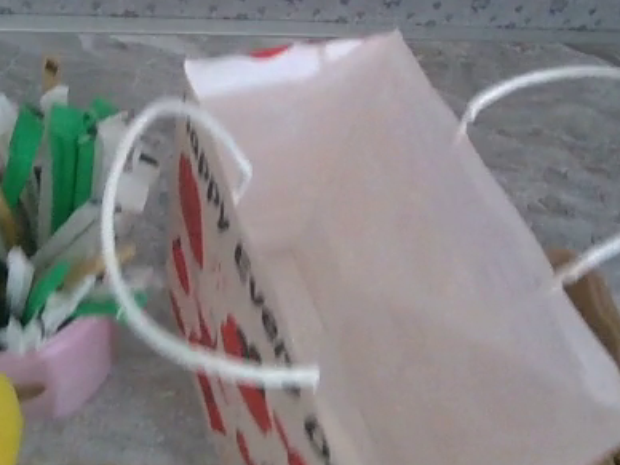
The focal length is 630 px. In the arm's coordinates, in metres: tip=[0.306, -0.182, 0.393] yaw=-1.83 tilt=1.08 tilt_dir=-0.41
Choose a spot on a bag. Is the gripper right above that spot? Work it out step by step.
Bag: at (409, 318)
Where the gripper would land: below the image
Gap right in the image ~ 0.118 m
Gap up in the image ~ 0.119 m
Image right, in the arm's axes = (cos(yaw), sin(yaw)) = (cos(-1.83), sin(-1.83)) = (-0.256, -0.967)
Image up, in the arm's axes = (-sin(yaw), cos(yaw)) = (0.967, -0.256)
Move = gap right * image right + gap up * image up = 0.118 * (-0.256, -0.967) + 0.119 * (0.967, -0.256) = (0.085, -0.145) m
Goal = tip + move = (0.306, -0.182) + (0.085, -0.145) = (0.391, -0.327) m
Length of the move = sqrt(0.085**2 + (-0.145)**2) = 0.168 m
Lined up (within 0.02 m)? 0.168 >= 0.02, so no
